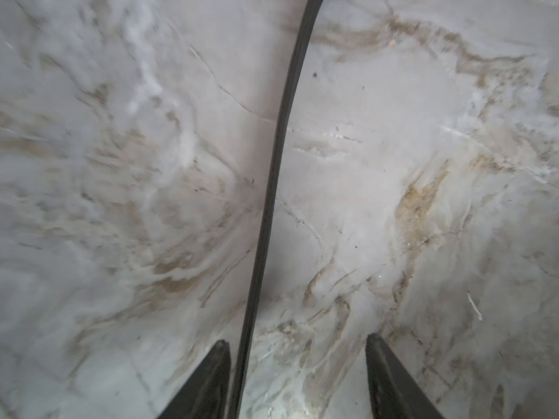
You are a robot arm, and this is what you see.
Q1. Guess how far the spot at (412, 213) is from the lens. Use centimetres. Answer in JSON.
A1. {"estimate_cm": 15.2}

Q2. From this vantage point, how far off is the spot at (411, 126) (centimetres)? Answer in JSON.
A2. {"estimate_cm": 16.1}

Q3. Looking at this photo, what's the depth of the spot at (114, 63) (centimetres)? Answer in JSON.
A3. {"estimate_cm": 15.7}

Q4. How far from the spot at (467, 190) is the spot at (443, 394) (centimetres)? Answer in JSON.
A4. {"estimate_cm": 12.3}

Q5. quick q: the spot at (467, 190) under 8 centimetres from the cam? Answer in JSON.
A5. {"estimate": false}

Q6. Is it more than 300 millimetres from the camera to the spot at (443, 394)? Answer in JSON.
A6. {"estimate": false}

